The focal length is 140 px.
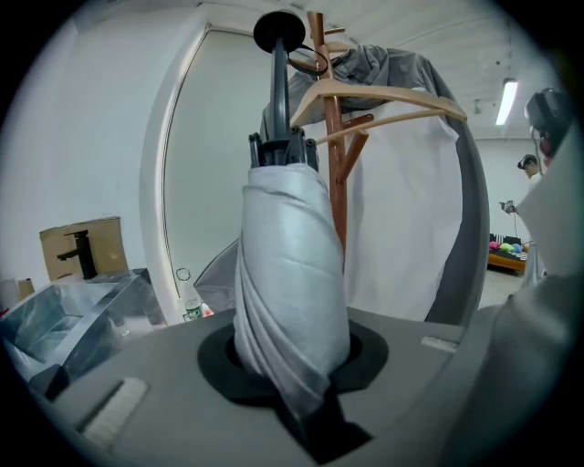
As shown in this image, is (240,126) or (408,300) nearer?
(408,300)

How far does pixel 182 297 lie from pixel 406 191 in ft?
3.170

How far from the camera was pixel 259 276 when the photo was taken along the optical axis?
0.066m

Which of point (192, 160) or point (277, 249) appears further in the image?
point (192, 160)

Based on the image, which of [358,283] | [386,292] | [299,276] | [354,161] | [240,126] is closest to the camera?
[299,276]

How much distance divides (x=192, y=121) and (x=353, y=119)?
82.6 cm

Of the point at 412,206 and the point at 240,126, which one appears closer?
the point at 412,206

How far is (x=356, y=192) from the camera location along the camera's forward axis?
27.5 cm

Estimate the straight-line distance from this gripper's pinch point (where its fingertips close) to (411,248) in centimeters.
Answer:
21.9

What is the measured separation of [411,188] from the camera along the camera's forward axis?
0.187 meters

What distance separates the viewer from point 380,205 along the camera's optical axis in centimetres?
23.8

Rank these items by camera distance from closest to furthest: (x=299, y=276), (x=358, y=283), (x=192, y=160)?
1. (x=299, y=276)
2. (x=358, y=283)
3. (x=192, y=160)

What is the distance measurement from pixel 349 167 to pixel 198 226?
727mm

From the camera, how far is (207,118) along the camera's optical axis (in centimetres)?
56.6

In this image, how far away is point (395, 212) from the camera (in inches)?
8.47

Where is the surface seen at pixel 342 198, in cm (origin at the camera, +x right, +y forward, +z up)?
(9.0, 23.4, 6.1)

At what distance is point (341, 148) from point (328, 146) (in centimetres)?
2.4

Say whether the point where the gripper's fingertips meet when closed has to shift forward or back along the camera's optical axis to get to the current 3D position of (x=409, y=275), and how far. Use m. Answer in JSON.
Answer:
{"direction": "forward", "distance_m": 0.087}

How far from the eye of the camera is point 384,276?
0.233m

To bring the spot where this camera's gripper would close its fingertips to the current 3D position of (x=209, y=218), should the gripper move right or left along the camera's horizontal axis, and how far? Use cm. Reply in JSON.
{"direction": "left", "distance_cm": 44.1}

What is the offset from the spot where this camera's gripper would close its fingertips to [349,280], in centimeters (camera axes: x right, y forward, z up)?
(12.7, 18.8, -5.9)

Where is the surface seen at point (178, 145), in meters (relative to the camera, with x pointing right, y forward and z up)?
(-0.591, 0.524, 0.454)

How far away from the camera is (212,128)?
0.591 metres

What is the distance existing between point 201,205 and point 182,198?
10.7 centimetres

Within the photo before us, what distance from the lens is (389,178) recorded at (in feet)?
0.714

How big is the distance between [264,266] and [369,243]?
25.7 centimetres

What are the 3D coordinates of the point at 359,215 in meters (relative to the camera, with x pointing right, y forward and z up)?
(0.142, 0.275, 0.036)
